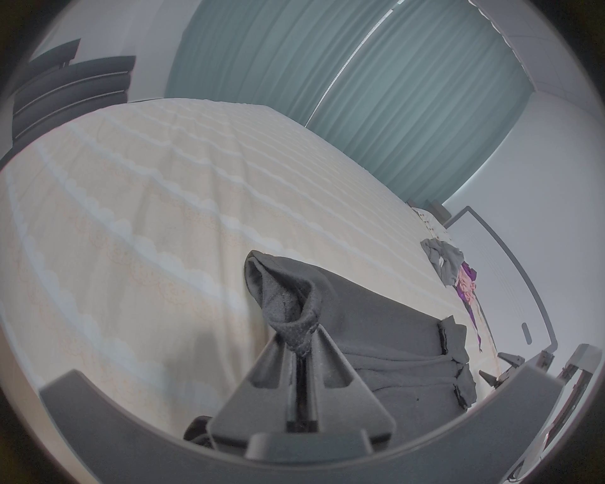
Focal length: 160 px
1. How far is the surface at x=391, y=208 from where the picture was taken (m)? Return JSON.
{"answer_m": 0.720}
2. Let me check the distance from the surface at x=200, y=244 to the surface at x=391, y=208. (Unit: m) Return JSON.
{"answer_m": 0.803}
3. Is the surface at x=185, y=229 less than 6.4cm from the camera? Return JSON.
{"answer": false}
